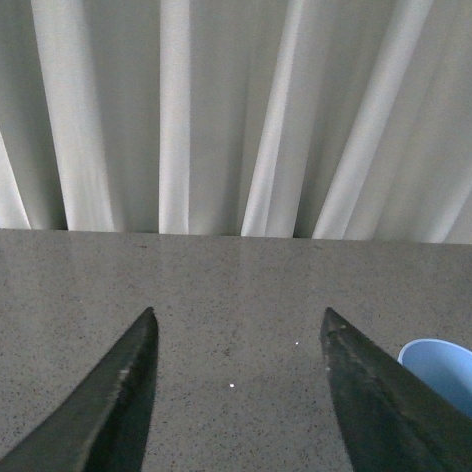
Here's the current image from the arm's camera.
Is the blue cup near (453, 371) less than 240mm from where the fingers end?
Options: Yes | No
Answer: No
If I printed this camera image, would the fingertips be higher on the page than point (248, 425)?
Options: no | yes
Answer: yes
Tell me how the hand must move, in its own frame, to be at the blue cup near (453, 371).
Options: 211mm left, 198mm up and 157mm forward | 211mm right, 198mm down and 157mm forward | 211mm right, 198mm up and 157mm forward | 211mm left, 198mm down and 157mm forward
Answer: 211mm right, 198mm down and 157mm forward
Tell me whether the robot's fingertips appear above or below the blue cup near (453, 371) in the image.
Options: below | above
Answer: above
